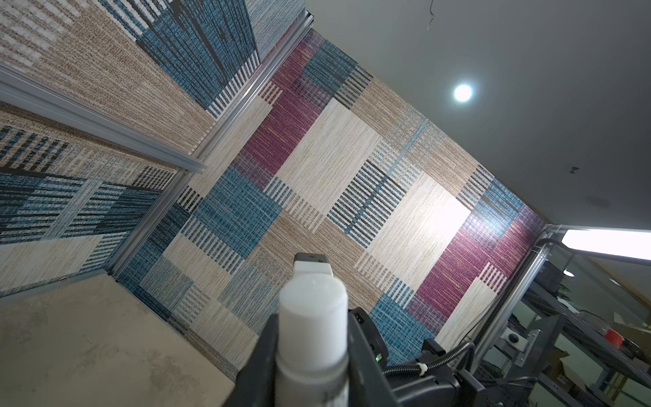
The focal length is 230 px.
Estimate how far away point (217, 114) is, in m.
0.675
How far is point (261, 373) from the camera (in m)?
0.067
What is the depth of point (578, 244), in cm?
63.0
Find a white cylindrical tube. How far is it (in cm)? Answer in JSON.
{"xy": [313, 314], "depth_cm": 7.0}
